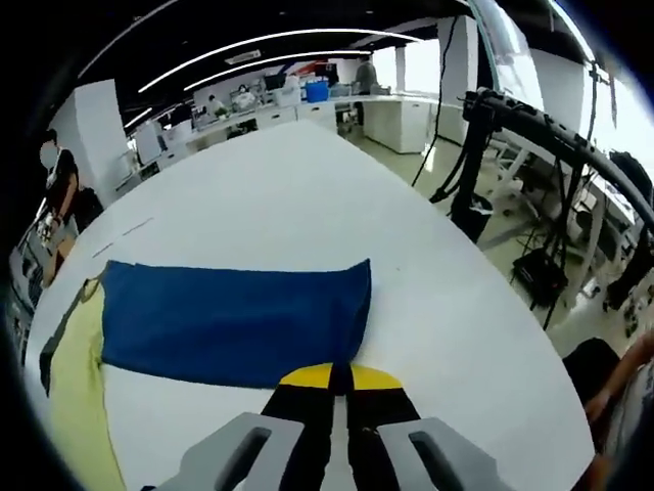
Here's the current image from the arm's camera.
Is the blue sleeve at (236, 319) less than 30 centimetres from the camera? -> Yes
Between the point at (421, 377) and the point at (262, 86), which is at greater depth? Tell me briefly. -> The point at (262, 86) is further away.
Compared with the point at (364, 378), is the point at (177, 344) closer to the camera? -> No
